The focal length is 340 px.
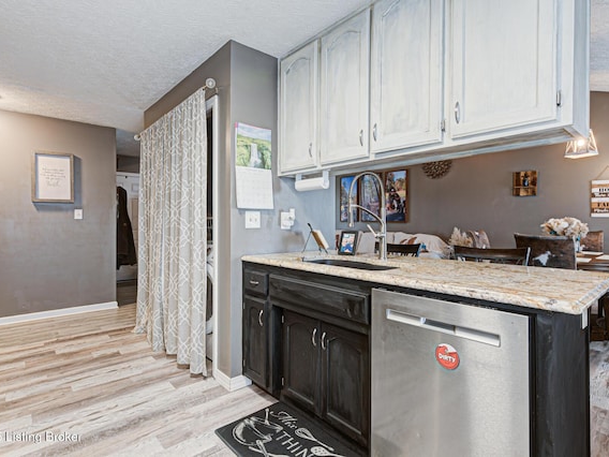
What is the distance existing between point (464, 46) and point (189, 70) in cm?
220

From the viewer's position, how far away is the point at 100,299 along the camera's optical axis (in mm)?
4375

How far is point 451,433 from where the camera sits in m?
1.18

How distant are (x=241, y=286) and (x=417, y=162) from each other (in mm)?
1437

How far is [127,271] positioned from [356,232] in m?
5.46

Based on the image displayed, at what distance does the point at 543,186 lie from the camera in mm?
4904

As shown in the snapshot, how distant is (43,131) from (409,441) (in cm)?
486

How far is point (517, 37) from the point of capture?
4.42ft

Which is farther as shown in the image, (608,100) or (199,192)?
(608,100)

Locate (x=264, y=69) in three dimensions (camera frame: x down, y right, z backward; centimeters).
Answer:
(-119, -30, -252)

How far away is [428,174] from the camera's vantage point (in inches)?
230

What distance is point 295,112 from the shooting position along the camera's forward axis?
2.42 meters

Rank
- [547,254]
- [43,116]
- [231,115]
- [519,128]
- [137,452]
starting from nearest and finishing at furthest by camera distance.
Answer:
[519,128] → [137,452] → [231,115] → [547,254] → [43,116]

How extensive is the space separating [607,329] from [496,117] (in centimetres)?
307

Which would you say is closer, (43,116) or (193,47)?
(193,47)

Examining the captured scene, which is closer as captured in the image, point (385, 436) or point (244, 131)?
point (385, 436)

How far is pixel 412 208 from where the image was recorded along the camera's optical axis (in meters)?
6.09

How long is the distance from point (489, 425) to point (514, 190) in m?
4.92

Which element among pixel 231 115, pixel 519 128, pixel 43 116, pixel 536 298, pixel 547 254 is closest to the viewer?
pixel 536 298

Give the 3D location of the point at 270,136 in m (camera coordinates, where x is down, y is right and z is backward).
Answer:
(-0.70, -0.26, -2.54)

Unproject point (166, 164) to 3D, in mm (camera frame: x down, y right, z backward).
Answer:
(-572, -1233, -3003)

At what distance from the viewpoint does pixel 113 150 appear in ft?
14.7

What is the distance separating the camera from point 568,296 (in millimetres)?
1023
